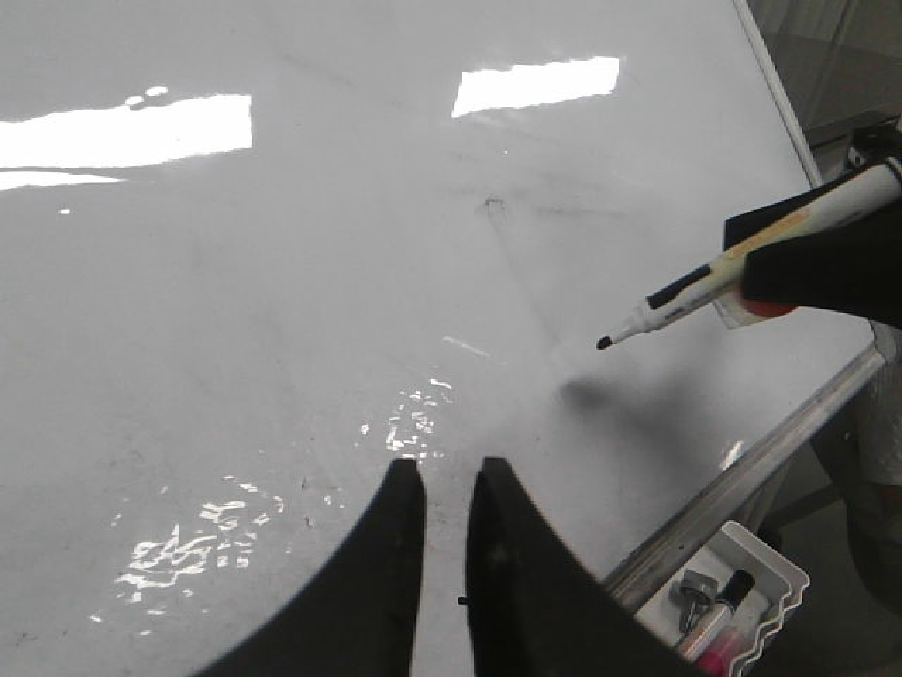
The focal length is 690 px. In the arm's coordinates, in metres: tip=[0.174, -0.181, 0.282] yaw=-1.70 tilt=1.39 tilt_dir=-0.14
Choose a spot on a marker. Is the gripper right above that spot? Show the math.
Marker: at (698, 289)
Spot straight below the gripper: (443, 542)
Gap right in the image ≈ 0.112 m
Gap up in the image ≈ 0.177 m
Image right, in the arm's axes = (cos(yaw), sin(yaw)) = (cos(-1.70), sin(-1.70)) = (-0.129, -0.992)
Image up, in the arm's axes = (-sin(yaw), cos(yaw)) = (0.992, -0.129)
Move = gap right × image right + gap up × image up = 0.112 × (-0.129, -0.992) + 0.177 × (0.992, -0.129) = (0.161, -0.134) m
Target = tip + move = (0.174, -0.181) + (0.161, -0.134) = (0.335, -0.315) m
Length of the move = √(0.161² + (-0.134)²) = 0.209 m
Lined up (within 0.02 m)? 0.209 ≥ 0.02, so no
